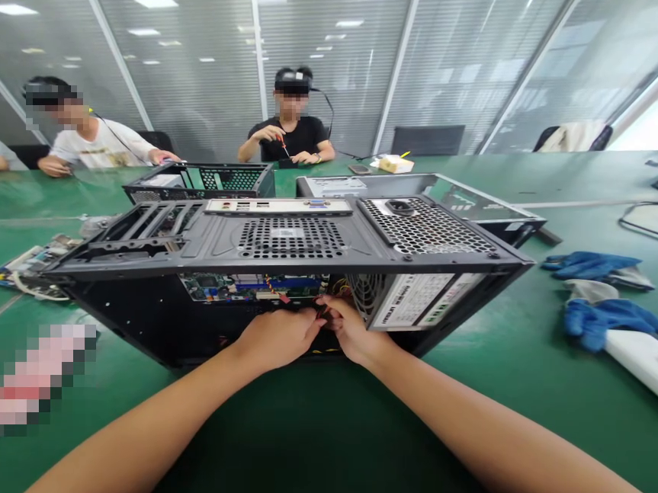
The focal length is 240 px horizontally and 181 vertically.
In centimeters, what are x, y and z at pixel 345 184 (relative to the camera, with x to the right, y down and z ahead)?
(3.7, -21.8, 68.3)

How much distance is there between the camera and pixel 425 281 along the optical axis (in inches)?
8.32

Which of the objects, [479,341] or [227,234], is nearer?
[227,234]

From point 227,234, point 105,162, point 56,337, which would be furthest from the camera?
point 105,162

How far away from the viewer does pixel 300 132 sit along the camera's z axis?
1.41m

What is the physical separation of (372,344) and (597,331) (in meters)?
0.39

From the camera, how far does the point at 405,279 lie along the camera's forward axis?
206 millimetres

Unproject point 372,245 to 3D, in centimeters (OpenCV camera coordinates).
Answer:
(3.3, -0.1, 20.6)

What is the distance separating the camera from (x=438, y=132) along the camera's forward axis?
189.5cm

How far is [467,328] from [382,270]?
36.5 centimetres

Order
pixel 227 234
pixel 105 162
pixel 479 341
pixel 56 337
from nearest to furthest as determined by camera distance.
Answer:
pixel 227 234
pixel 56 337
pixel 479 341
pixel 105 162

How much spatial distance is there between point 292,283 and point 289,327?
0.12 m

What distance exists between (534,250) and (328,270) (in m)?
0.77

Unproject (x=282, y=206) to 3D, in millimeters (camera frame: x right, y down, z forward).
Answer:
(-53, -58, 268)

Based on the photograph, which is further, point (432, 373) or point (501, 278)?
point (432, 373)

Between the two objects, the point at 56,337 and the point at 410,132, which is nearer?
the point at 56,337

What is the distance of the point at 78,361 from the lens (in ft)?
0.92

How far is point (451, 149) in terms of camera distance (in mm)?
1974

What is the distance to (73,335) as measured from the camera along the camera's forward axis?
0.919ft

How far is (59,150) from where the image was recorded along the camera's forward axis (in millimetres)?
1257

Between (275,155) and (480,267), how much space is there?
1.58 metres

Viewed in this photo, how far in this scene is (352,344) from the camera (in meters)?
0.30

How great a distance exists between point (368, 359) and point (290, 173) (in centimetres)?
118.7
